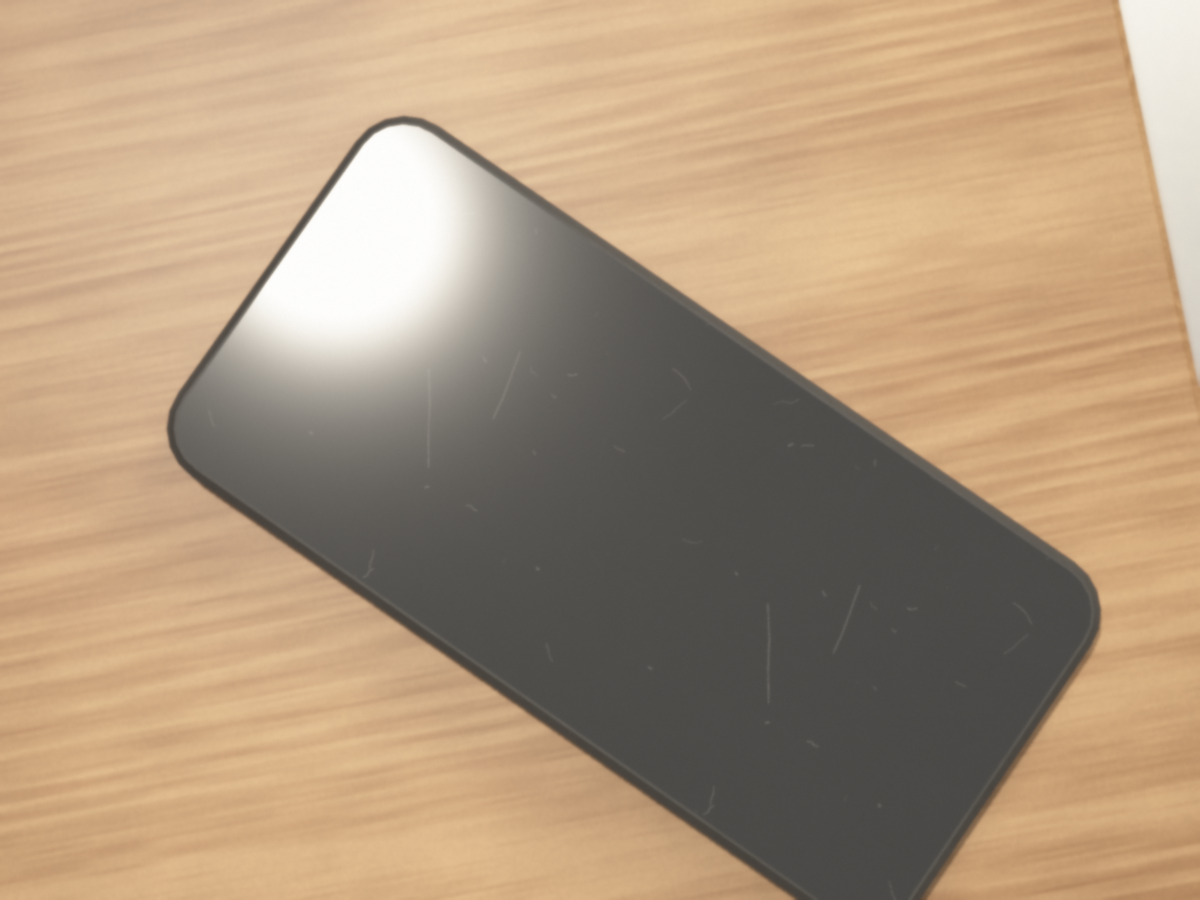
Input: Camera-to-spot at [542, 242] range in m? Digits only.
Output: 0.373
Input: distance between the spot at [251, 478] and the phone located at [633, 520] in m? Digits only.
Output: 0.064
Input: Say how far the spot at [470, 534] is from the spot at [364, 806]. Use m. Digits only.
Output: 0.050
